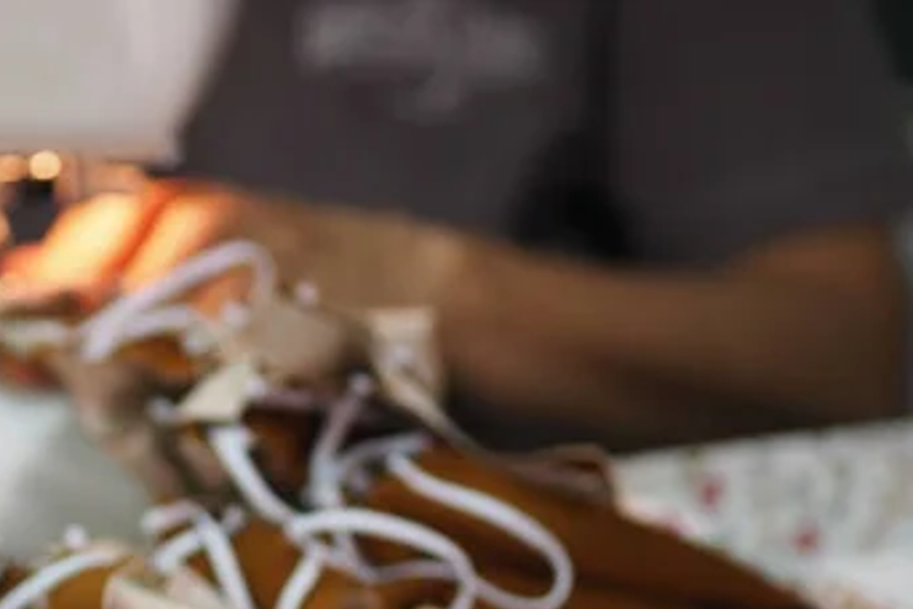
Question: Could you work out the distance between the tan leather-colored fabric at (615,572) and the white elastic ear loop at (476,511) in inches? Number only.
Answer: 1.7

